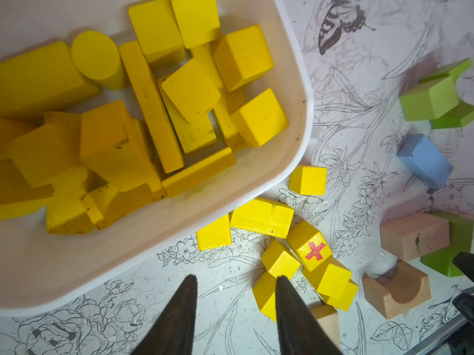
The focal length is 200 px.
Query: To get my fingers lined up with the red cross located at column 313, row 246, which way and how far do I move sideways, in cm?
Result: Right: 7.2 cm
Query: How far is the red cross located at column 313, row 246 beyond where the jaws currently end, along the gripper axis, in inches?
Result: Approximately 3.1 in
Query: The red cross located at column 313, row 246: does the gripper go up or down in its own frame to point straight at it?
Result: Down
